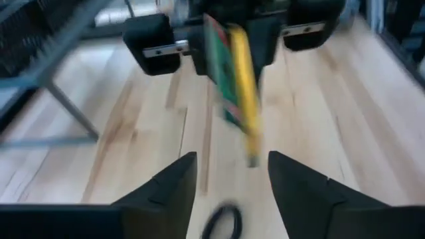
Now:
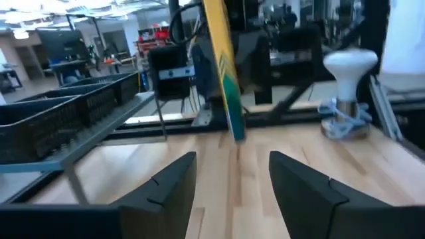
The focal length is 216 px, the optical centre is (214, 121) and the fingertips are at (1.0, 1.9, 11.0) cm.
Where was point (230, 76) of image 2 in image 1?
out of view
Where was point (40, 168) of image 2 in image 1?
[16, 83]
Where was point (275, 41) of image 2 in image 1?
out of view
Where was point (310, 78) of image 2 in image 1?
out of view
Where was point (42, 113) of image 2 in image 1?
out of view
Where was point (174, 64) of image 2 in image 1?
out of view
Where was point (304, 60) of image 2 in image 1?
out of view
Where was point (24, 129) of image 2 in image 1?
out of view
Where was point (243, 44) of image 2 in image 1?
out of view
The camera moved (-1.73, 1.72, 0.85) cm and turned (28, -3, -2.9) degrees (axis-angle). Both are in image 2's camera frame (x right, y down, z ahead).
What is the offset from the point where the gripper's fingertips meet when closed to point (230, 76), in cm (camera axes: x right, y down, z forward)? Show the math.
Match in image 1: out of view, so can't triangulate
Depth by eye: about 13.3 cm
Right of the camera = (x - centre x) * depth / focal length = (230 - 214) * 13.3 / 216 = 1.0 cm
Down from the camera = (y - centre y) * depth / focal length = (76 - 121) * 13.3 / 216 = -2.8 cm
From the fingertips = (right, down, depth) - fingertips = (1.0, -2.8, 13.3) - (1.0, 1.9, 11.0) = (0.0, -4.7, 2.3) cm
Between the fingers? no
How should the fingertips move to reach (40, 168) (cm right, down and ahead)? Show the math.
Match in image 1: (16, 83)
Lens distortion: small, but the point shifts too little to triangulate reliably
Depth by eye: about 25.2 cm
Right of the camera: about -20.6 cm
Down from the camera: about 5.5 cm
From the fingertips = (right, down, depth) - fingertips = (-20.6, 5.5, 25.2) - (1.0, 1.9, 11.0) = (-21.6, 3.6, 14.2) cm
Between the fingers? no
